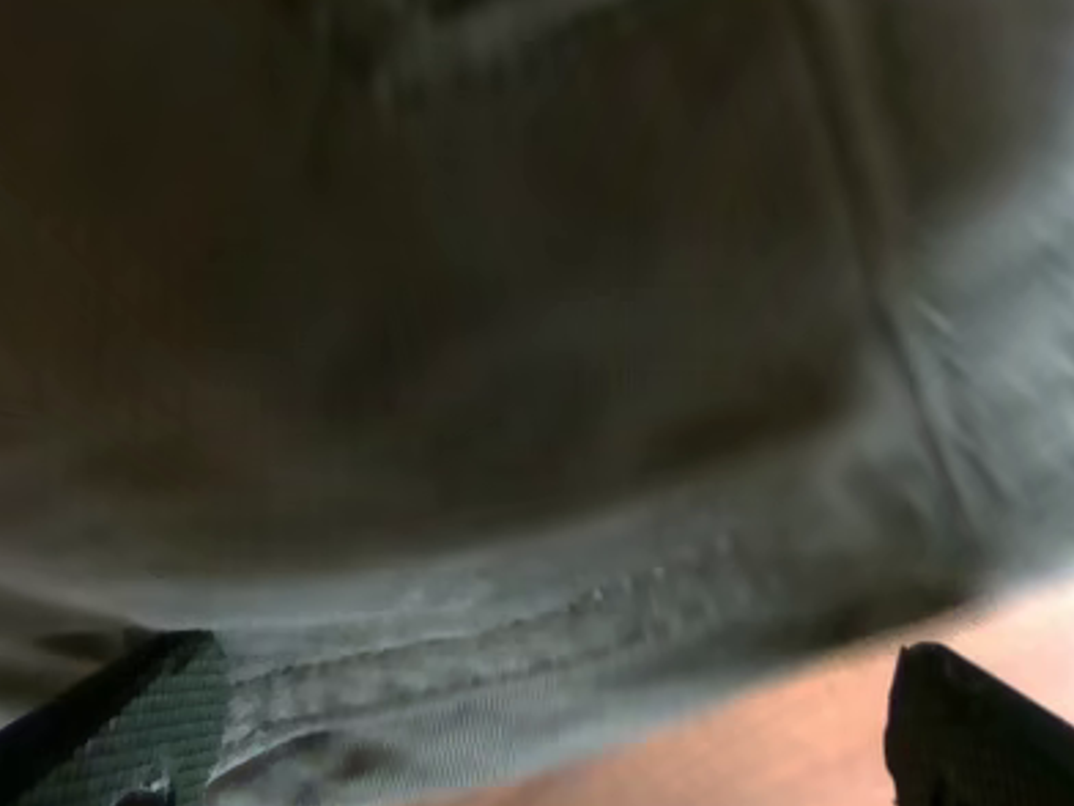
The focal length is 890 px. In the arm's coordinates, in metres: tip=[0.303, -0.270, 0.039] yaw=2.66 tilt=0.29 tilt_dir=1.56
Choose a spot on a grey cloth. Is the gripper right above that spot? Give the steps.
Grey cloth: at (519, 286)
Going straight down, the gripper lands at: (517, 407)
Error right in the image ≈ 0.000 m
Error up in the image ≈ 0.019 m
Image right, in the arm's axes = (cos(yaw), sin(yaw)) = (cos(2.66), sin(2.66)) = (-0.886, 0.463)
Image up, in the arm's axes = (-sin(yaw), cos(yaw)) = (-0.463, -0.886)
Move = error right · image right + error up · image up = 0.000 · (-0.886, 0.463) + 0.019 · (-0.463, -0.886) = (-0.009, -0.017) m
New position = tip + move = (0.303, -0.270) + (-0.009, -0.017) = (0.294, -0.287) m
Distance to move = √((-0.009)² + (-0.017)²) = 0.019 m
Lined up (within 0.02 m)? 0.019 < 0.02, so yes
